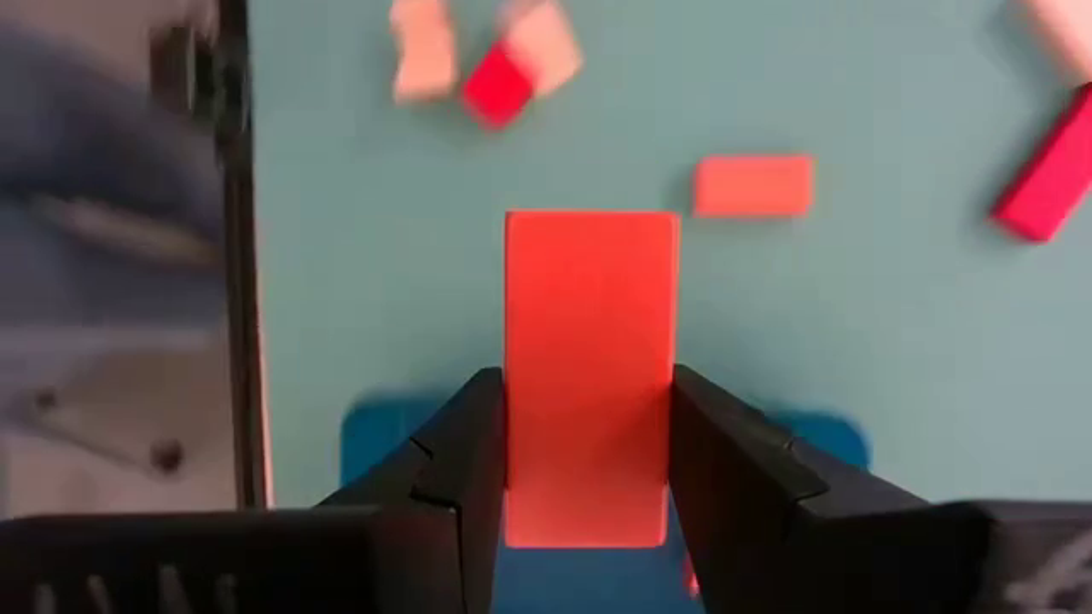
Lengthwise, the red bar located at [589, 261] comes in at around 0.063 m.
Based on the photo, the length of the orange-salmon block located at [744, 186] is estimated at 0.064 m.
Between the red bar located at [589, 261] and the orange-salmon block located at [744, 186], the one that lies farther from the camera is the orange-salmon block.
